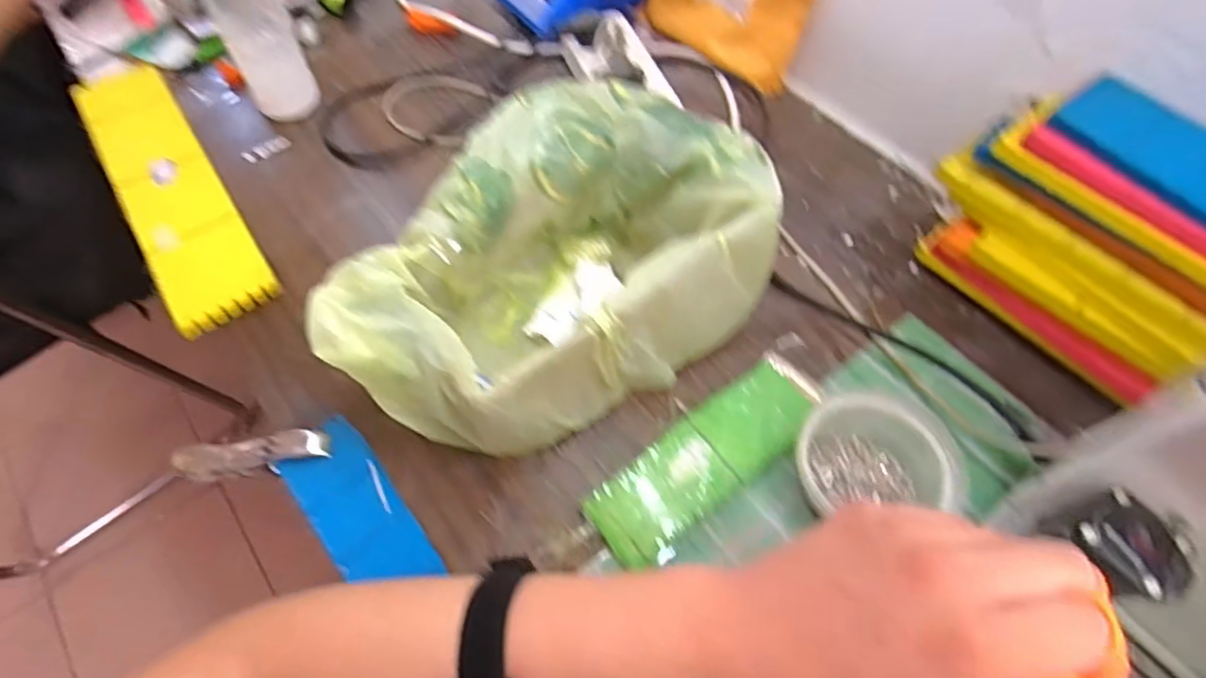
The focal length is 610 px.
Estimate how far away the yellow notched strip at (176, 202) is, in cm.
56.6
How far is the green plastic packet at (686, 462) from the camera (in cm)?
42.3
